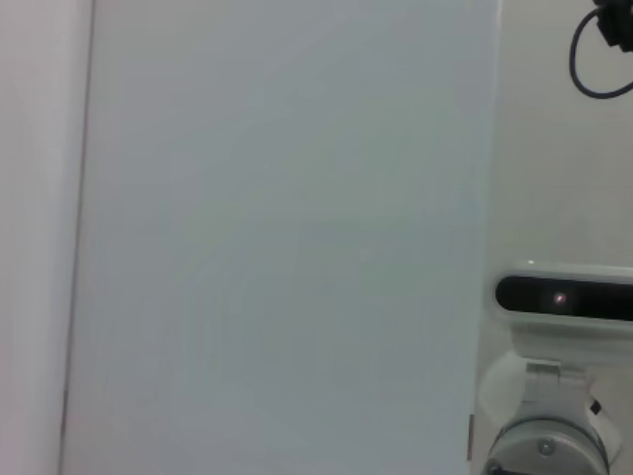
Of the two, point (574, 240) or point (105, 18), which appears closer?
point (105, 18)

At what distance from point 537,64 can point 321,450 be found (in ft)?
3.23

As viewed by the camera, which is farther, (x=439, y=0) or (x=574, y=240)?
(x=574, y=240)

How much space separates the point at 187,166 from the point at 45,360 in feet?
0.70

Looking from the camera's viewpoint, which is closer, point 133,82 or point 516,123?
point 133,82

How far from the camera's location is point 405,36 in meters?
0.81

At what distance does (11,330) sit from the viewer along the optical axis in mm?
746

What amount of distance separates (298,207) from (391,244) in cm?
9.1

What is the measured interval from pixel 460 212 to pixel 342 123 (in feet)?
0.44

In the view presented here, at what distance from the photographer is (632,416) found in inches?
61.25

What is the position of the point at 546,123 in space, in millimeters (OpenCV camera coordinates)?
(396, -196, 1551)

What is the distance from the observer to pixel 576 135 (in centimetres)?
154.3

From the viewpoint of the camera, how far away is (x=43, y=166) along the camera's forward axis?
0.79 metres

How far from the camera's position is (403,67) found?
2.646ft

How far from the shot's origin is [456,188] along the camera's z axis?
2.588ft

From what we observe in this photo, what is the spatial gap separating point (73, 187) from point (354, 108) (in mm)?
264

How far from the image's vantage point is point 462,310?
0.78 metres

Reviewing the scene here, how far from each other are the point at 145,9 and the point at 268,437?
0.41 metres

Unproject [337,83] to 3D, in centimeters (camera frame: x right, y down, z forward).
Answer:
(1.9, -13.8, 81.6)

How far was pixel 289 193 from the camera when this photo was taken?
816 mm

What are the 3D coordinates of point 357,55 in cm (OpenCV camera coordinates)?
(3.7, -16.3, 81.5)
